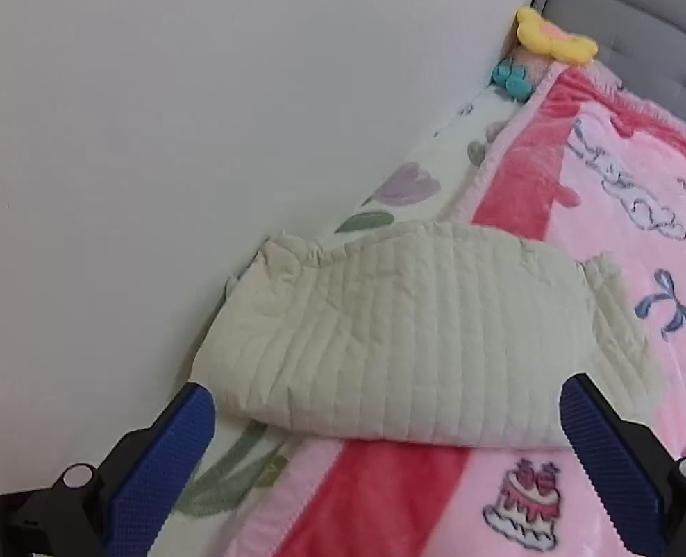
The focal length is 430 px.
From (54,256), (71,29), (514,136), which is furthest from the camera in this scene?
(514,136)

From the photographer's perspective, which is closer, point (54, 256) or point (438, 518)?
point (54, 256)

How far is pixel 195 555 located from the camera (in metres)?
0.372

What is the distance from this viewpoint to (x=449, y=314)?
0.432 meters

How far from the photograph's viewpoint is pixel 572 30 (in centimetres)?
121.9

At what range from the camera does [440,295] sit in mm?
444

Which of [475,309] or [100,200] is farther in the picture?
[475,309]

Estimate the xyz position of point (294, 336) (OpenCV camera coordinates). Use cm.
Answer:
(-5.3, 6.3, 45.8)

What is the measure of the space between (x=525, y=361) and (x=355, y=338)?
180 millimetres

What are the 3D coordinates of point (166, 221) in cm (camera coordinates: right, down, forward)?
(-17.0, -5.3, 38.5)

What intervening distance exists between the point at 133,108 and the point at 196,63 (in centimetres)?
6.9

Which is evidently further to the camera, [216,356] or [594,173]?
[594,173]

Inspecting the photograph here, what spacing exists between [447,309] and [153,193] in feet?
1.018

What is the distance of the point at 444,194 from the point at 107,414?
68.5cm

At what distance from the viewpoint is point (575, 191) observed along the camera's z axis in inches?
30.76

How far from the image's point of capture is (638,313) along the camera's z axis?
579mm

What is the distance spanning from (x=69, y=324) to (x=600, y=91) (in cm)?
139.8

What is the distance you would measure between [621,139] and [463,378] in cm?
101.4

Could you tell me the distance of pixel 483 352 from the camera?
0.414 meters

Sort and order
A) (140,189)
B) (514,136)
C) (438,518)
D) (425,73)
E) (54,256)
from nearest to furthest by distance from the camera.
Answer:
(54,256) → (140,189) → (438,518) → (425,73) → (514,136)

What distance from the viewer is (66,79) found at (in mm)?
218

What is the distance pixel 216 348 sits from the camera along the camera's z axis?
1.448 ft

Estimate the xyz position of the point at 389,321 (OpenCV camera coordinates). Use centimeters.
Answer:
(4.7, 4.4, 43.5)
